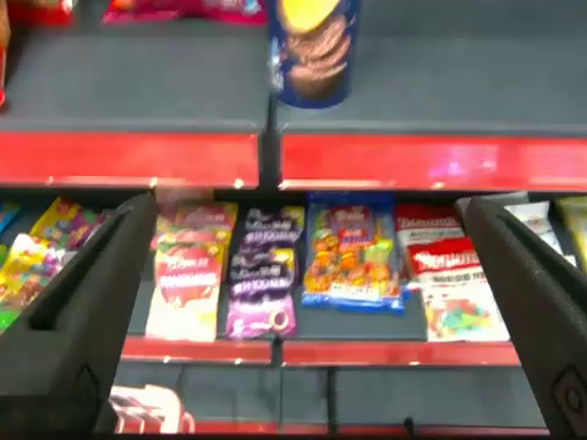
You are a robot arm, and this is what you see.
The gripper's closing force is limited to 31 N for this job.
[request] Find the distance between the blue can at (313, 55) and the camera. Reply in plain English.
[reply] Roughly 27.2 cm.
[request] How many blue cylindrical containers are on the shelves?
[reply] There is one blue cylindrical container.
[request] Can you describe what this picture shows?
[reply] Two dark gripper fingers frame a view of dark shelves with red front edges, holding colourful snack bags and a blue cylindrical container.
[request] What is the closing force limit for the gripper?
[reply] 31 N
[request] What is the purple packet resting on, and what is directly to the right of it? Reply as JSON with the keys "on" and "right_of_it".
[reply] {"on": "dark shelf with a red front edge", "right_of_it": "blue snack bag"}
